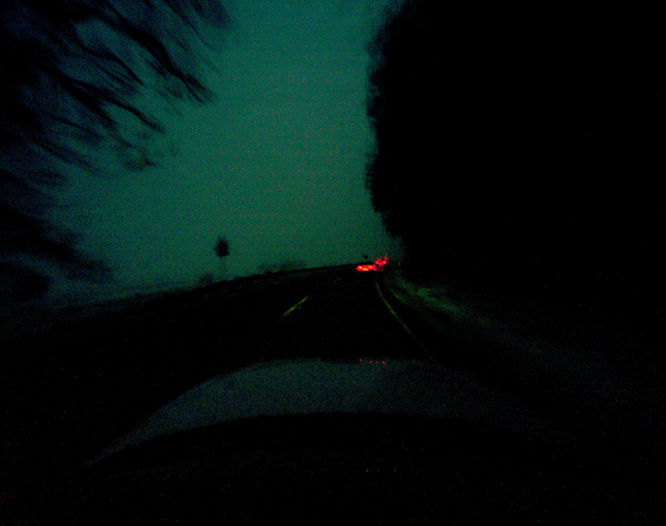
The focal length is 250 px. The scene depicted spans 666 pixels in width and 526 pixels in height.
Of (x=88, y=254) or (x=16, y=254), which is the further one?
(x=16, y=254)

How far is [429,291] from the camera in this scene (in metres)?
12.8

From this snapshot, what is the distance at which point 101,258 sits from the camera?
1165cm

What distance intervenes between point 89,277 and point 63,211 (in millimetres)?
4159

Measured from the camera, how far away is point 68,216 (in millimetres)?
7514

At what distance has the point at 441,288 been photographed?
12826mm

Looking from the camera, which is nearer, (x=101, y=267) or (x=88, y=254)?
(x=88, y=254)

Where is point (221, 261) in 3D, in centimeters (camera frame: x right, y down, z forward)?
(-608, 1, 1306)

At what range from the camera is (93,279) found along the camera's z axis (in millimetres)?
11979

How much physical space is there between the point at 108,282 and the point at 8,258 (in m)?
4.51

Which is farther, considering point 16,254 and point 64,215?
point 16,254

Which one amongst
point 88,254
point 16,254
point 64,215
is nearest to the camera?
point 64,215

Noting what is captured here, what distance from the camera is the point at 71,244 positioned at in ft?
30.4

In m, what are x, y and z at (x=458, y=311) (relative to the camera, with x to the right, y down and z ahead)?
(3.97, 1.63, 8.18)

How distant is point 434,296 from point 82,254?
568 inches

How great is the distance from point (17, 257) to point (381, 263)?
37871mm

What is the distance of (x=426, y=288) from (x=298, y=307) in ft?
27.2

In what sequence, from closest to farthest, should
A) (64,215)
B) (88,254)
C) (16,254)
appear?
(64,215) → (88,254) → (16,254)

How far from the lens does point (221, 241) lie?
42.7ft

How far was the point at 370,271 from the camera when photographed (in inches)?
1173

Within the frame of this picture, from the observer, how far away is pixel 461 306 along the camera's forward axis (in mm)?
8484

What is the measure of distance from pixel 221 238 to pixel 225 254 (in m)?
0.91

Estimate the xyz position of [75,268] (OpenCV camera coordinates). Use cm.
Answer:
(-1105, 27, 1049)
